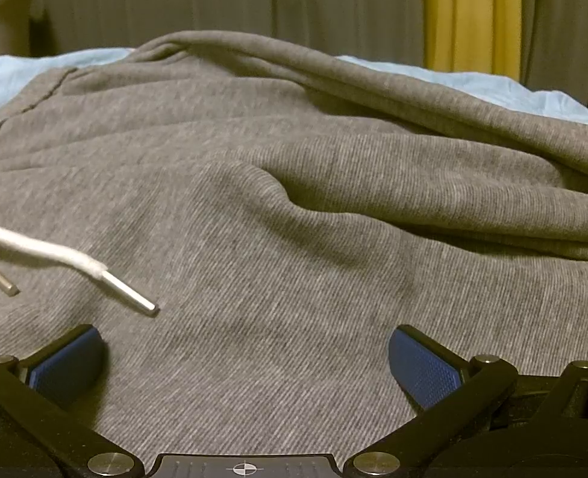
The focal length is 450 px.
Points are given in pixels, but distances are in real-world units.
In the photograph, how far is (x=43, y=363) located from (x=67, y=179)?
0.348 ft

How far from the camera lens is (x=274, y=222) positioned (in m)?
0.15

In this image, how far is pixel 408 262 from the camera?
0.15 meters

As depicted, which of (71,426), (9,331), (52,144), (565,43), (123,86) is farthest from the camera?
(565,43)

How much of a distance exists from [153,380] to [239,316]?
0.03 metres

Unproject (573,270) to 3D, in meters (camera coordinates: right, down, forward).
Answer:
(0.111, 0.013, 0.153)

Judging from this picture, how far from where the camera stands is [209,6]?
1132 mm

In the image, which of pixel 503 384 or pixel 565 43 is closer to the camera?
pixel 503 384

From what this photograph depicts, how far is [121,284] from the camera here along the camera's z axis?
138 mm

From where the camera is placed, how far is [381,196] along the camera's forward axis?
0.16m

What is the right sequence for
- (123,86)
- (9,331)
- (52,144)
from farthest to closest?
(123,86)
(52,144)
(9,331)

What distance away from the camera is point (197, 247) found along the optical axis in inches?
5.92

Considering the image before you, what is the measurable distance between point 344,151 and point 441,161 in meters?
0.04

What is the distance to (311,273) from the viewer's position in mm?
148

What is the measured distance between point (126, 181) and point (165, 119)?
0.08 metres

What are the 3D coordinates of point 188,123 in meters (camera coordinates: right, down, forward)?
(-0.052, -0.057, 0.214)

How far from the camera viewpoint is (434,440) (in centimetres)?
7.0

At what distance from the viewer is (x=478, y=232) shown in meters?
0.16

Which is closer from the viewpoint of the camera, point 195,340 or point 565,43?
point 195,340

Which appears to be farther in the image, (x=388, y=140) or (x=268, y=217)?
(x=388, y=140)

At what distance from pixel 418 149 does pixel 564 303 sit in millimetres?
85

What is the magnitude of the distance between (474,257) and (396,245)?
0.03 m

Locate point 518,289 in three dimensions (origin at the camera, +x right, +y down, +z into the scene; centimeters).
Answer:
(8.0, 1.8, 14.4)
